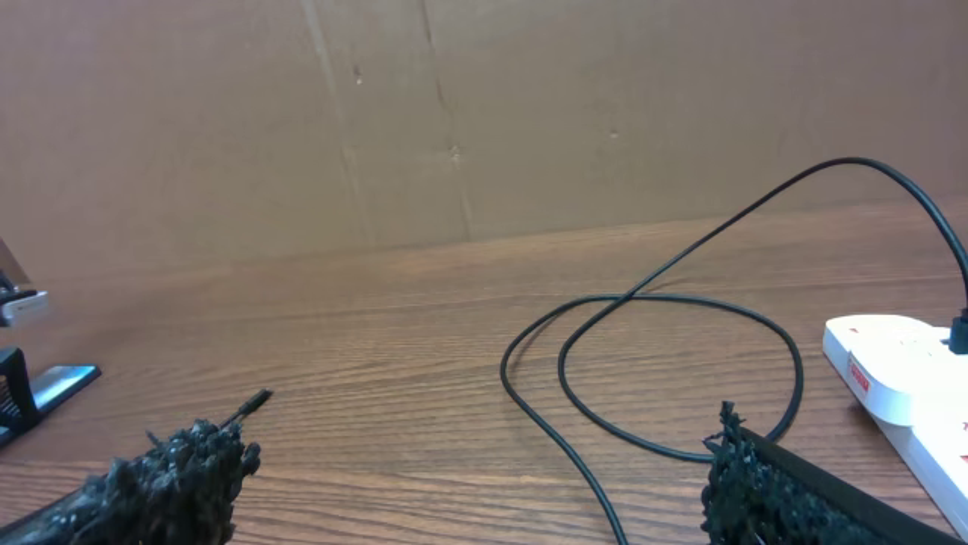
**How far must the fingertips go to be at the connector at <959, 324> (mm)? Just the number.**
291

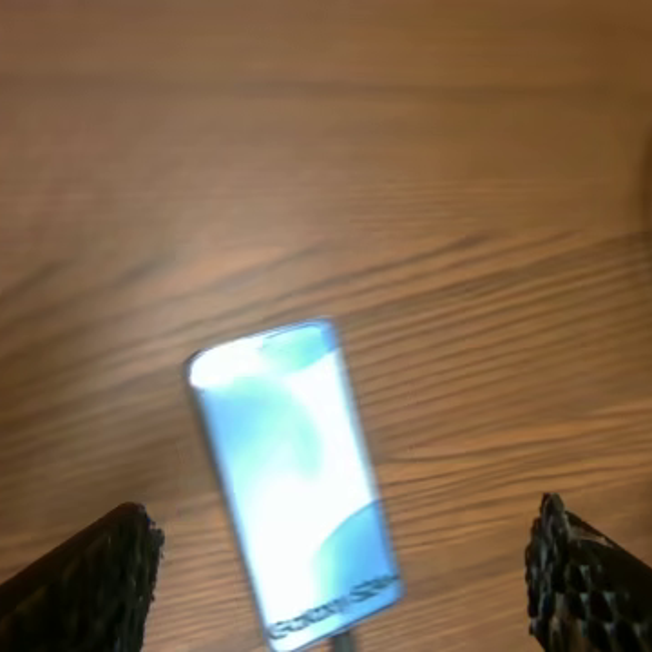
**How far must the fingertips go to be at the phone at <267, 379> (mm)? Just the number.**
205

